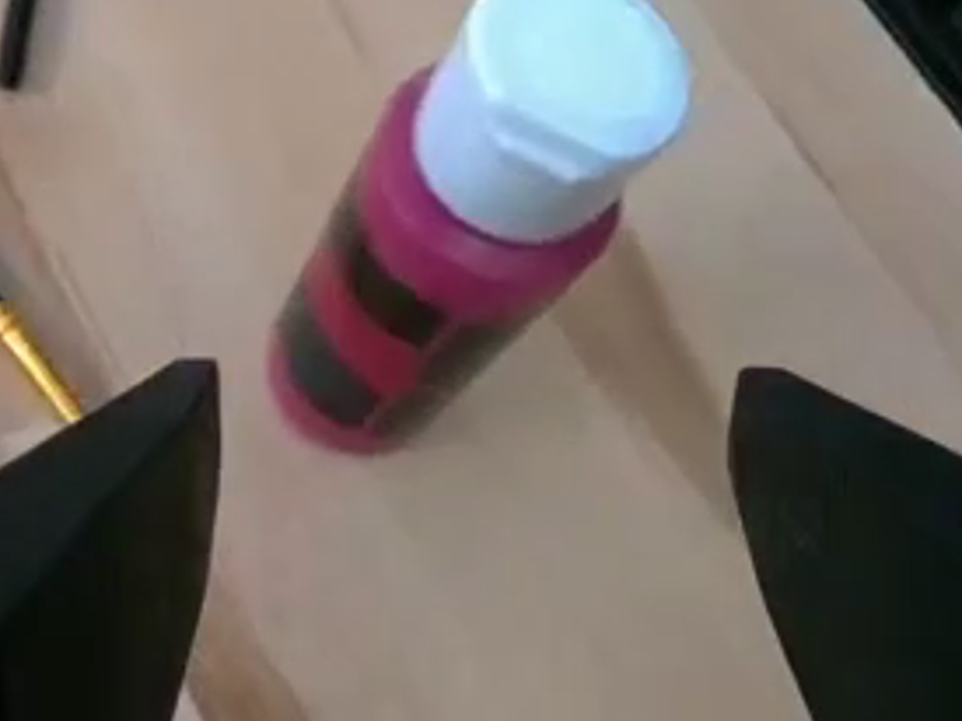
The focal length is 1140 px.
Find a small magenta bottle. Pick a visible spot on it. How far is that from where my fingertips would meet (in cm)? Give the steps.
Where the fingertips would meet: at (486, 438), depth ≈ 11.0 cm
Small magenta bottle: at (481, 211), depth ≈ 13.5 cm
Ahead = object depth - fingertip depth = 13.5 - 11.0 = 2.5 cm
Right of the fingertips ≈ 0.2 cm
Down from the fingertips ≈ -2.2 cm
Distance = √(ahead² + right² + down²) = √(2.5² + 0.2² + (-2.2)²) = 3.3 cm
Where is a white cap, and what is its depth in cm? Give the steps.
Pixel: (557, 96)
Opposite edges: (463, 25), (626, 179)
Size in pixels = √((626 - 463)² + (179 - 25)²) = 224 px
Physical size ≈ 2.4 cm
Depth = focal length × physical size / size in pixels = 1140 × 2.4 / 224 = 12.2 cm
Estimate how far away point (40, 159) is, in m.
0.21
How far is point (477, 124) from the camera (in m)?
0.12
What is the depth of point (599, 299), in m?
0.23
